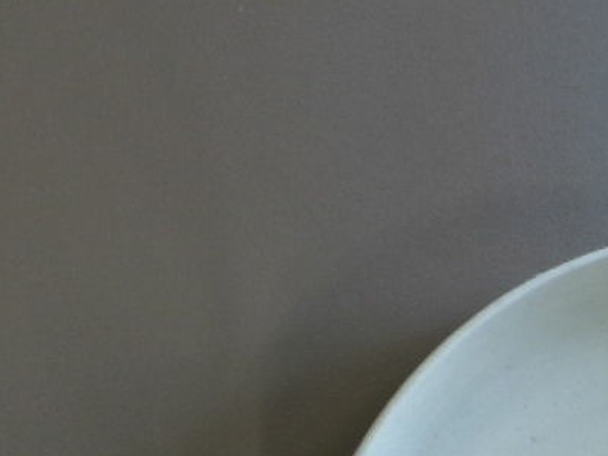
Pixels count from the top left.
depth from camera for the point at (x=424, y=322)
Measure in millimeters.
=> around 177mm
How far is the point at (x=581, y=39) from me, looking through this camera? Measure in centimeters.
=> around 19.3cm
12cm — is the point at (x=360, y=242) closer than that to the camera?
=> no
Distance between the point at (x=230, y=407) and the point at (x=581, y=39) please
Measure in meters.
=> around 0.131m
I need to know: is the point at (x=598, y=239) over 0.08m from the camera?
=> yes
